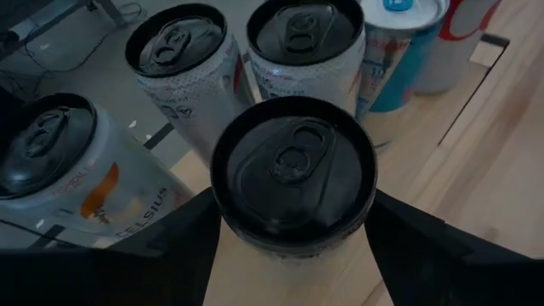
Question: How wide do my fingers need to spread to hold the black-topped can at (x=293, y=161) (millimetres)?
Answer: about 52 mm

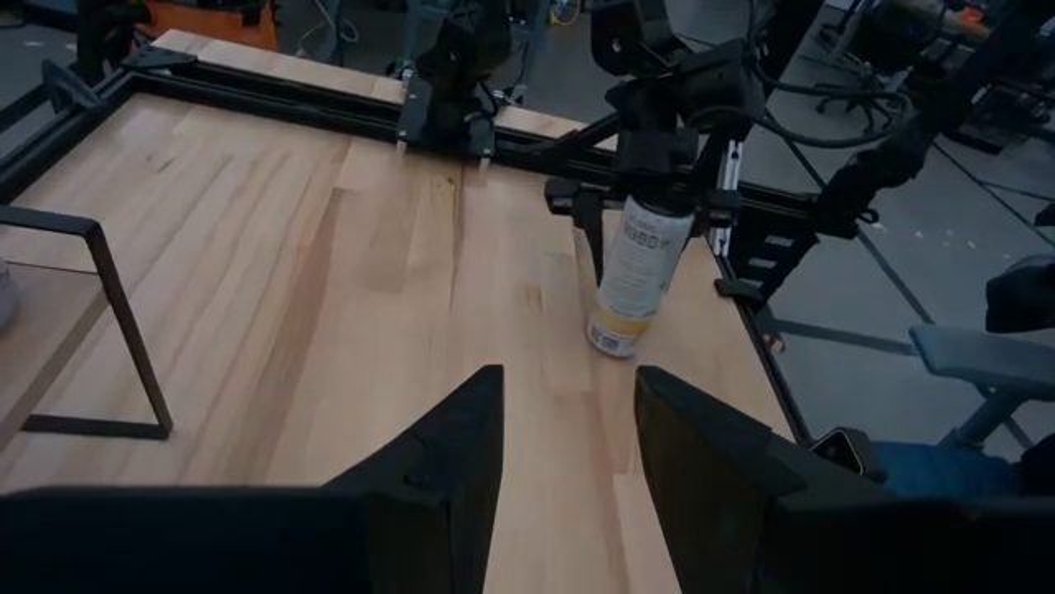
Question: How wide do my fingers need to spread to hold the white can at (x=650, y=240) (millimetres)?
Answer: about 57 mm

